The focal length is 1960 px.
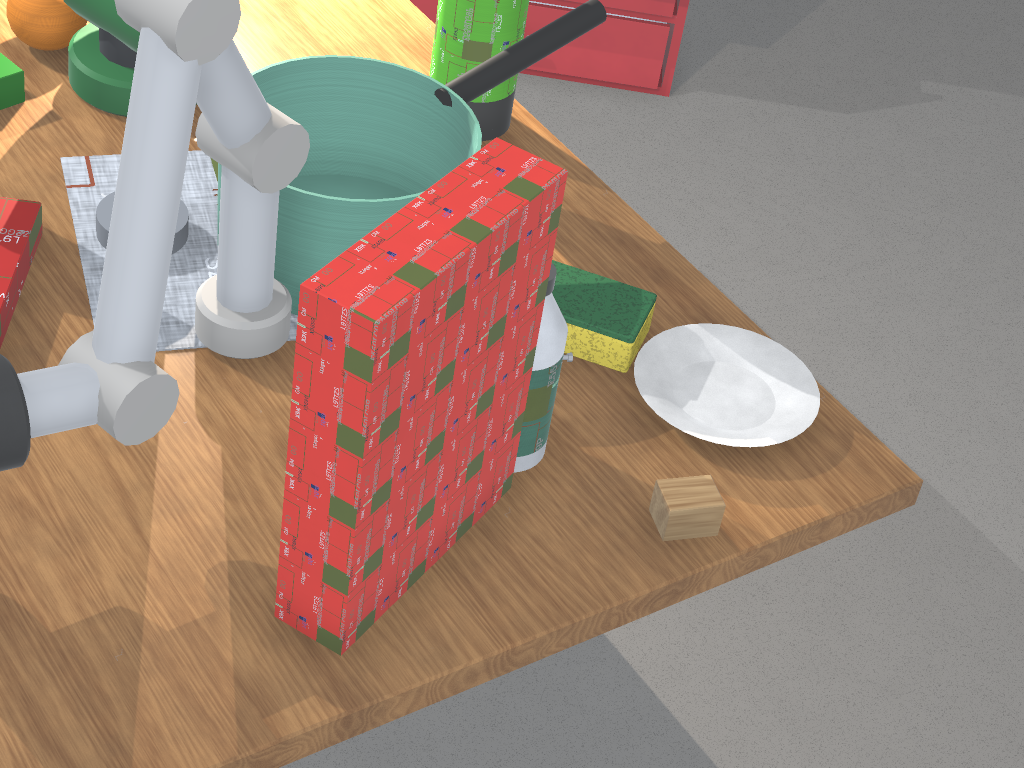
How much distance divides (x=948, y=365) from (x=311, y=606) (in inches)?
79.99

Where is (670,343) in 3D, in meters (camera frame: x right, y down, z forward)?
(0.122, -0.031, 1.503)

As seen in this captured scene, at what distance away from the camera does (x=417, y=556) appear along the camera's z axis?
127.5cm

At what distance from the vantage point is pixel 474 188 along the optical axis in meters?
1.173

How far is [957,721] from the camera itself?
2.513 metres

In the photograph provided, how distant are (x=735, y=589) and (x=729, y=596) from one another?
17mm

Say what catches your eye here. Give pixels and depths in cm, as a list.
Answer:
- box (412, 388): 114.4 cm
- block (686, 507): 134.0 cm

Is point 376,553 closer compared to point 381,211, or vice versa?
point 376,553

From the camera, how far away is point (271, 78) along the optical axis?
154.2 cm

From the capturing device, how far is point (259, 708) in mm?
1197

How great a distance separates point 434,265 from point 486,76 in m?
0.485

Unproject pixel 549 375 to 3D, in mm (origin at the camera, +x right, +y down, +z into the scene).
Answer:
(26, -6, 1339)

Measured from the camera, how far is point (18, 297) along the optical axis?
4.793 feet

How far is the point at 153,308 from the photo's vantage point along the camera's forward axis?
124.0 cm

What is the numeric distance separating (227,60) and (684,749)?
4.562ft

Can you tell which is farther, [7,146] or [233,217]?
[7,146]

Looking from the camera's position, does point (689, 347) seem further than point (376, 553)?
Yes

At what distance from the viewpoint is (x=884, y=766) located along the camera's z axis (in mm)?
2440
